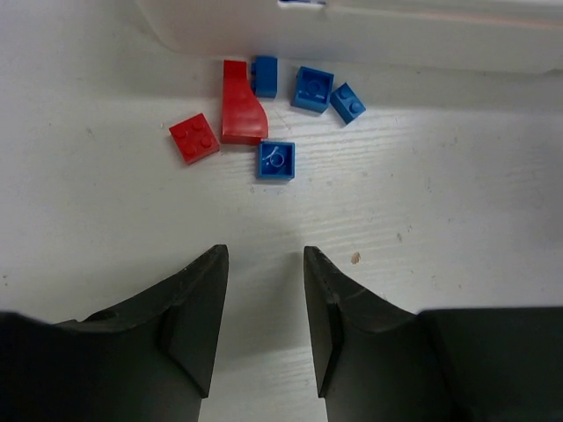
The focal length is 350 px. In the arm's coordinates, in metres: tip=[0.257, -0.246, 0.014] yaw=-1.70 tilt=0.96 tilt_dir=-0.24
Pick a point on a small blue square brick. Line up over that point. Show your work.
Small blue square brick: pixel (313, 88)
Going straight down, the gripper lands at: (268, 252)
Gap right in the picture ≈ 0.020 m
Gap up in the picture ≈ 0.074 m
Picture right, in the arm's axes = (cos(yaw), sin(yaw)) = (cos(-1.70), sin(-1.70)) = (-0.129, -0.992)
Picture up, in the arm's axes = (-sin(yaw), cos(yaw)) = (0.992, -0.129)
Move = gap right × picture right + gap up × picture up = 0.020 × (-0.129, -0.992) + 0.074 × (0.992, -0.129) = (0.071, -0.029) m
Goal = tip + move = (0.257, -0.246) + (0.071, -0.029) = (0.328, -0.275) m
Distance to move = √(0.071² + (-0.029)²) = 0.077 m
Already lined up (within 0.02 m)? 0.077 ≥ 0.02, so no
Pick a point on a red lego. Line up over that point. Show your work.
Red lego: pixel (194, 138)
Going straight down, the gripper lands at: (268, 252)
Gap right in the picture ≈ -0.032 m
Gap up in the picture ≈ 0.048 m
Picture right, in the arm's axes = (cos(yaw), sin(yaw)) = (cos(-1.70), sin(-1.70)) = (-0.129, -0.992)
Picture up, in the arm's axes = (-sin(yaw), cos(yaw)) = (0.992, -0.129)
Move = gap right × picture right + gap up × picture up = -0.032 × (-0.129, -0.992) + 0.048 × (0.992, -0.129) = (0.052, 0.026) m
Goal = tip + move = (0.257, -0.246) + (0.052, 0.026) = (0.309, -0.220) m
Distance to move = √(0.052² + 0.026²) = 0.058 m
Already lined up (within 0.02 m)? 0.058 ≥ 0.02, so no
